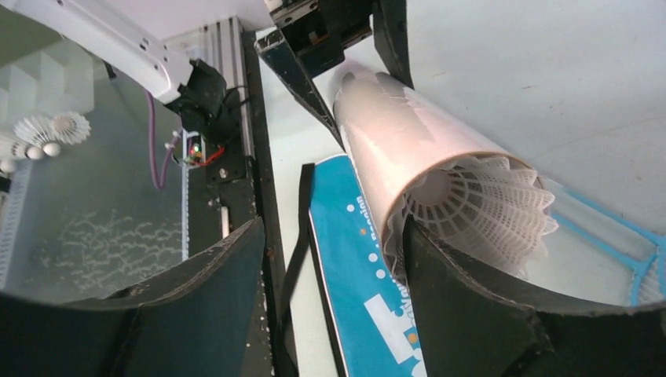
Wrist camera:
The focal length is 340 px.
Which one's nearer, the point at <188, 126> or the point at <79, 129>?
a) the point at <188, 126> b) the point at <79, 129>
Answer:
a) the point at <188, 126>
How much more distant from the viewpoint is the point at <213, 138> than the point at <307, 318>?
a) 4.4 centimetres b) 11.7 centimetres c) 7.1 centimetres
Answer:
b) 11.7 centimetres
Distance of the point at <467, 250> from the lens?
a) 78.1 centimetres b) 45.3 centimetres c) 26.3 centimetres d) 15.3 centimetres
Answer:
d) 15.3 centimetres
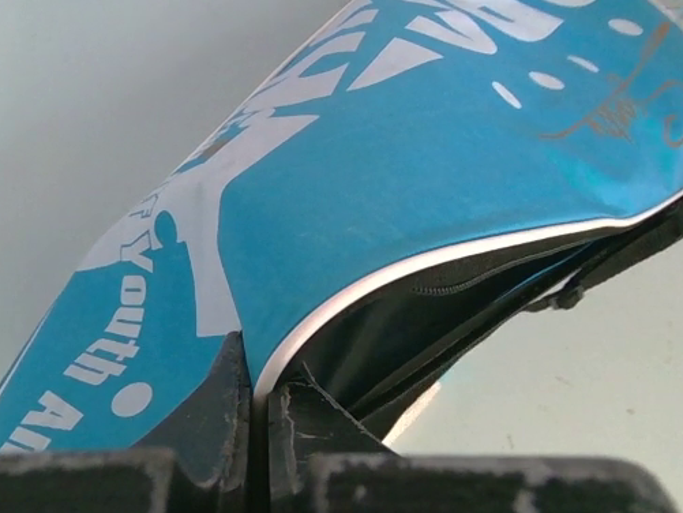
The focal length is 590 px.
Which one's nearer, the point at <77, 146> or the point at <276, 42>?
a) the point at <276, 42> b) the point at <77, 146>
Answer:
b) the point at <77, 146>
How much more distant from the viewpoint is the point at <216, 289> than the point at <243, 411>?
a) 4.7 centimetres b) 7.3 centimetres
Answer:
a) 4.7 centimetres
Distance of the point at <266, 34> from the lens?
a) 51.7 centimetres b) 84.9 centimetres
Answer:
a) 51.7 centimetres
